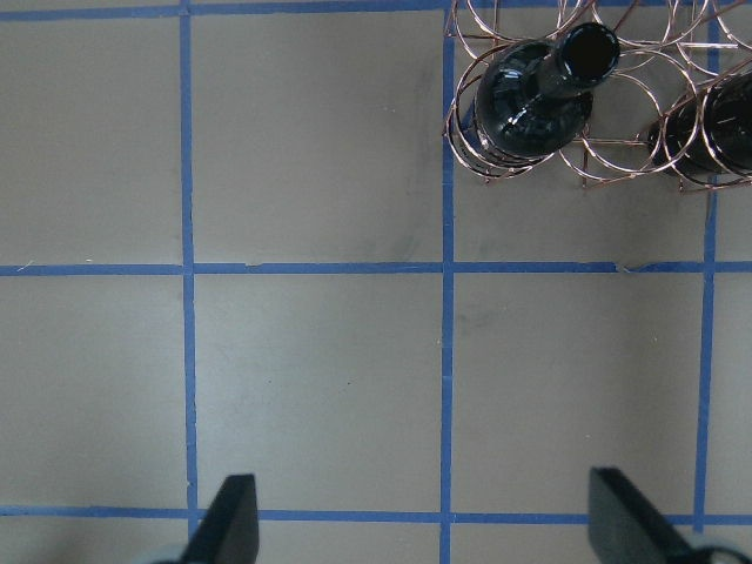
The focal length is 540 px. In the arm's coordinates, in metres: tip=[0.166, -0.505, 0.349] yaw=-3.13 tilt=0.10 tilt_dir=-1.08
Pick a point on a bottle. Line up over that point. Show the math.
Bottle: pixel (534, 96)
Spot straight below the gripper: (410, 341)
Error right in the picture ≈ 0.071 m
Error up in the picture ≈ 0.163 m
Picture right, in the arm's axes = (cos(yaw), sin(yaw)) = (cos(-3.13), sin(-3.13)) = (-1.000, -0.012)
Picture up, in the arm's axes = (-sin(yaw), cos(yaw)) = (0.012, -1.000)
Move = error right * picture right + error up * picture up = 0.071 * (-1.000, -0.012) + 0.163 * (0.012, -1.000) = (-0.069, -0.164) m
Goal = tip + move = (0.166, -0.505) + (-0.069, -0.164) = (0.097, -0.669) m
Distance to move = sqrt((-0.069)^2 + (-0.164)^2) = 0.178 m
Lined up before moving (within 0.02 m)? 0.178 >= 0.02, so no
